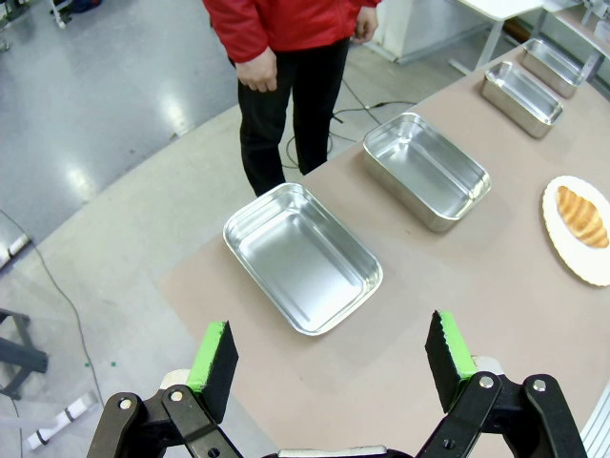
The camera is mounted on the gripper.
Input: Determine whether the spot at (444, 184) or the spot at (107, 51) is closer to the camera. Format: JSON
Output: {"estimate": "spot at (444, 184)"}
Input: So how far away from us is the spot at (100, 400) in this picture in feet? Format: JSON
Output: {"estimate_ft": 3.7}
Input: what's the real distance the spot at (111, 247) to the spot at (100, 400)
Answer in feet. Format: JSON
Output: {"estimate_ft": 2.3}
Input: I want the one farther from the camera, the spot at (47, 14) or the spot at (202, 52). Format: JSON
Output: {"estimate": "spot at (47, 14)"}
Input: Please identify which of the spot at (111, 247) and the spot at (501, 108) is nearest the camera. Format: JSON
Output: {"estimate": "spot at (501, 108)"}
